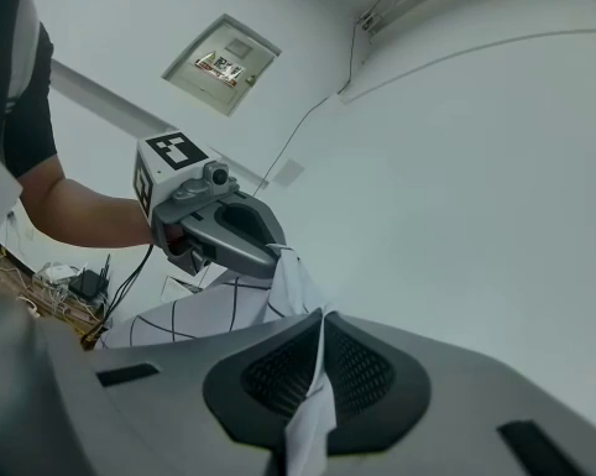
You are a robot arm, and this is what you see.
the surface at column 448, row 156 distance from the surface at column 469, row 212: 14.5 centimetres
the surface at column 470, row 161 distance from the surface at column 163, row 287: 149.4 centimetres
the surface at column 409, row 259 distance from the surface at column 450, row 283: 8.7 centimetres
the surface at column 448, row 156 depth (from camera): 28.8 centimetres
